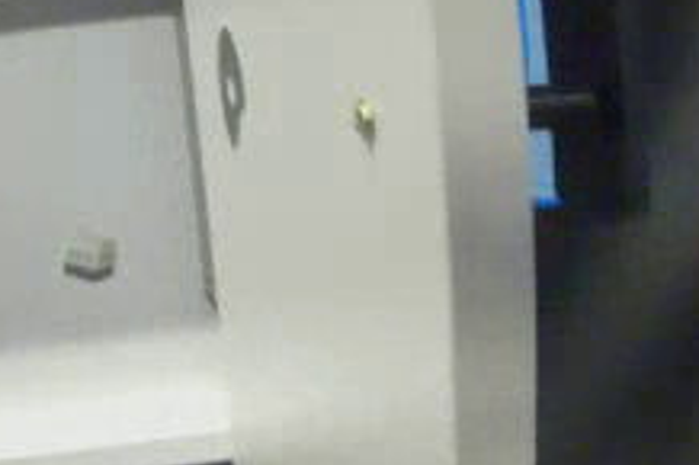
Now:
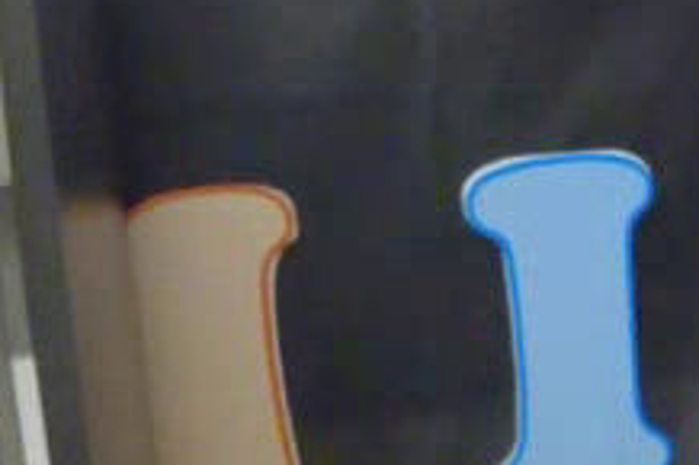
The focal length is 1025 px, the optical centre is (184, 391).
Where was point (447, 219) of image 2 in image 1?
out of view
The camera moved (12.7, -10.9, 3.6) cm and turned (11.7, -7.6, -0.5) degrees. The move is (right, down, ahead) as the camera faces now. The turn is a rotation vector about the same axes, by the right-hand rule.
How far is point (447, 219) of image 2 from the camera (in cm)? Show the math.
Same point in image 1: out of view, so can't triangulate
Depth by eye: about 71.5 cm
